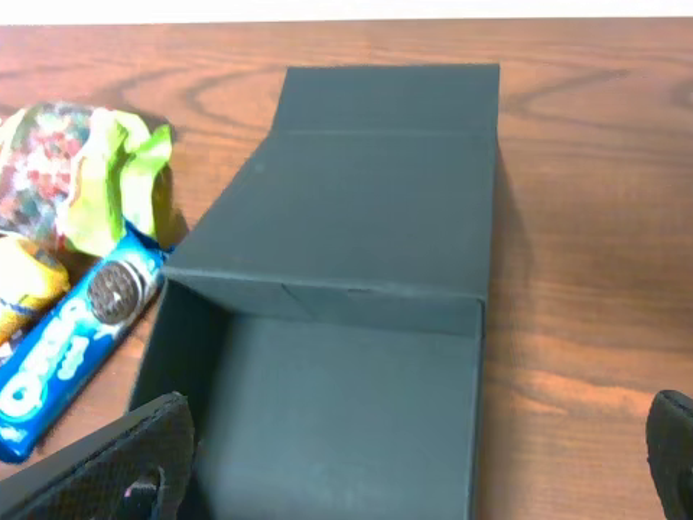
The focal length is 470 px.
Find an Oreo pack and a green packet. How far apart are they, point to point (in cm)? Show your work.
Oreo pack: pixel (10, 410), depth ≈ 31.5 cm
Green packet: pixel (78, 161), depth ≈ 39.7 cm
Difference in the image plane ≈ 18.7 cm
Depth difference = 39.7 - 31.5 = 8.2 cm
Distance = √(difference in the image plane² + depth difference²) = √(18.7² + 8.2²) = 20.4 cm
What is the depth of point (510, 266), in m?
0.345
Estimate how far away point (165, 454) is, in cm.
8.8
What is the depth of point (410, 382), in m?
0.321
